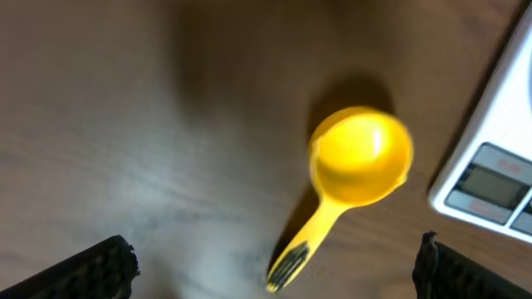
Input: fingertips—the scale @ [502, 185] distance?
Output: approximately 8.7 inches
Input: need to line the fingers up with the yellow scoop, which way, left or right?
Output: right
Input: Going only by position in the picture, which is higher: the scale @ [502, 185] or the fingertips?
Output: the scale @ [502, 185]
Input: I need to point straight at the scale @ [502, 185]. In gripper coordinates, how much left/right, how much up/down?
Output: right: 6.9 inches, then down: 2.1 inches
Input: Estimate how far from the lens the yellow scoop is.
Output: approximately 8.2 inches
